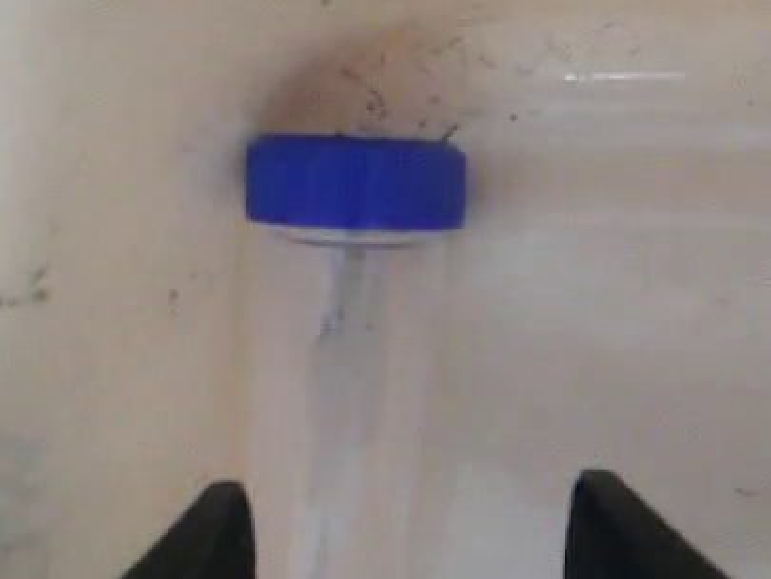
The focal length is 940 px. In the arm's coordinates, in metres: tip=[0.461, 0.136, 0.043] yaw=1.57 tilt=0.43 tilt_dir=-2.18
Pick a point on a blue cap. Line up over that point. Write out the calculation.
Blue cap: at (355, 181)
Going straight down, the gripper lands at: (490, 454)
Gap right in the image ≈ -0.013 m
Gap up in the image ≈ 0.045 m
Image right, in the arm's axes = (cos(yaw), sin(yaw)) = (cos(1.57), sin(1.57)) = (0.001, 1.000)
Image up, in the arm's axes = (-sin(yaw), cos(yaw)) = (-1.000, 0.001)
Move = gap right × image right + gap up × image up = -0.013 × (0.001, 1.000) + 0.045 × (-1.000, 0.001) = (-0.045, -0.013) m
Goal = tip + move = (0.461, 0.136) + (-0.045, -0.013) = (0.416, 0.123) m
Distance to move = √((-0.045)² + (-0.013)²) = 0.047 m
Lined up before the move (within 0.02 m)? 0.047 ≥ 0.02, so no
